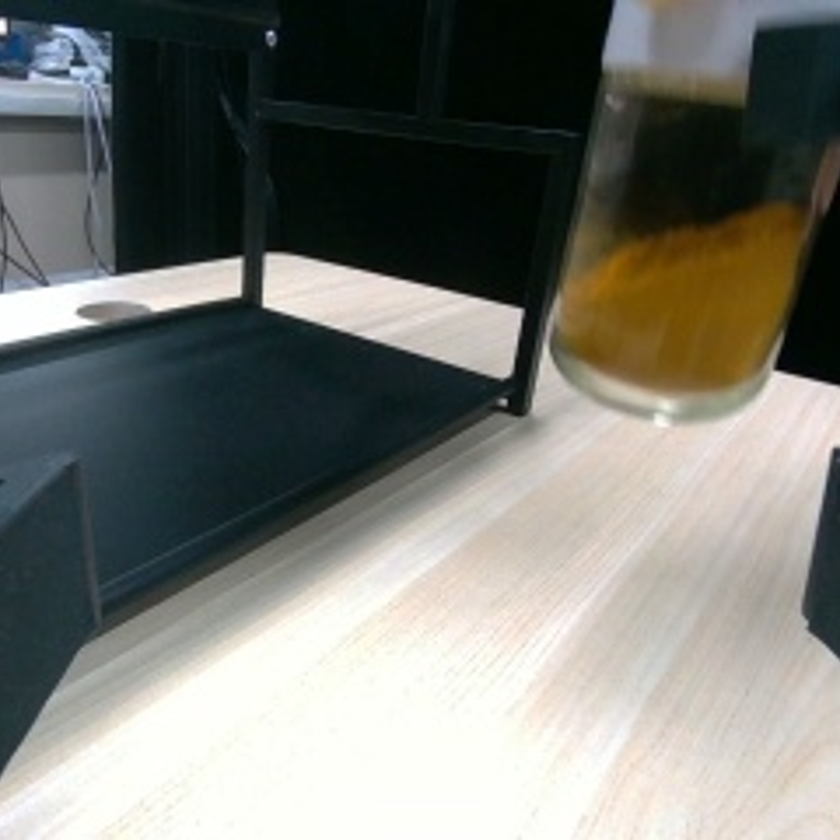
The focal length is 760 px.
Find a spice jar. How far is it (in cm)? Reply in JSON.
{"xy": [694, 201], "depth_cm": 16.4}
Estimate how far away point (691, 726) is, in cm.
19.5
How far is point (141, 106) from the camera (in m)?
1.335
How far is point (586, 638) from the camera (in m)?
0.226
